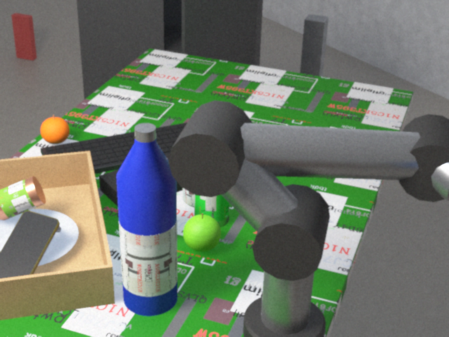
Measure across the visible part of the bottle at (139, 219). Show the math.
Real span ≈ 8.4 cm
Edge pixels: (119, 219), (176, 219)
Span in pixels = 176 - 119 = 57 px
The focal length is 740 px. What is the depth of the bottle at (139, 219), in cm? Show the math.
Depth = focal length × real span / span in pixels = 740 × 8.4 / 57 = 109.1 cm
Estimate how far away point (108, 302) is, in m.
1.19
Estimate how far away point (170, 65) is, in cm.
205.7
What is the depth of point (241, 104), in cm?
184.9
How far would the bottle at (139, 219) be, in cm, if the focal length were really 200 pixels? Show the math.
Depth = focal length × real span / span in pixels = 200 × 8.4 / 57 = 29.5 cm
